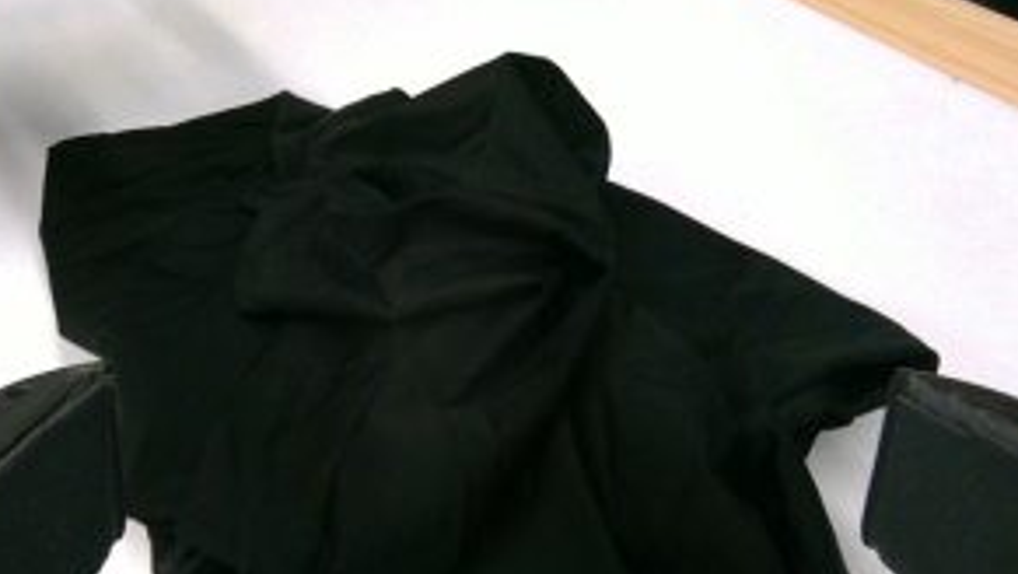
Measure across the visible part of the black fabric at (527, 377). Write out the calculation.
Real span ≈ 23.4 cm
Edge pixels: (53, 280), (814, 437)
Span in pixels = √((814 − 53)² + (437 − 280)²) = 777 px
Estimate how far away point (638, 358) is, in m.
0.180
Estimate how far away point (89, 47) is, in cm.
37.4
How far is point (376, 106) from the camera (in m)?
0.287
